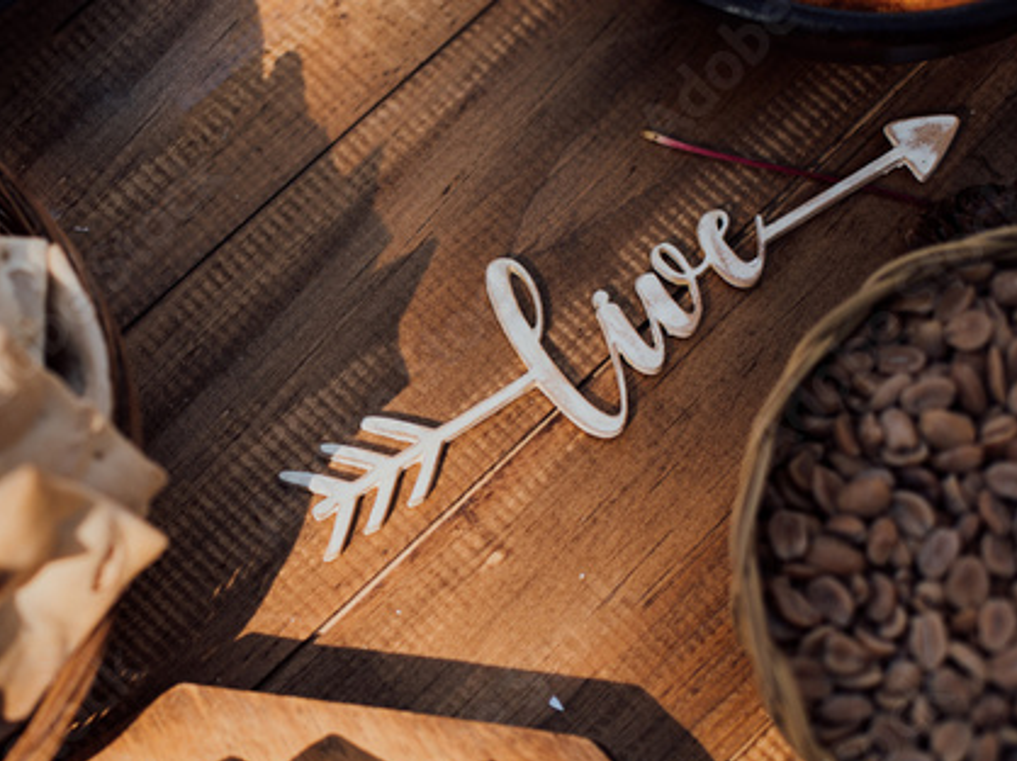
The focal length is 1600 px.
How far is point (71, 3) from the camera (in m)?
0.641
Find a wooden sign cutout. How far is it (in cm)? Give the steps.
Position in the image: (616, 334)
Endpoints: (315, 509), (957, 120)
Size in the image = sqrt((957 - 315)^2 + (509 - 120)^2) = 751 px
True size ≈ 28.7 cm
Distance from the camera = focal length * true size / size in the image = 1600 * 28.7 / 751 = 61.1 cm
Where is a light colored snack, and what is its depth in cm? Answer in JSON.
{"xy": [57, 599], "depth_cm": 51.0}
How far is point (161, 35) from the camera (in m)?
0.639
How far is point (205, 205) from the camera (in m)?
0.632
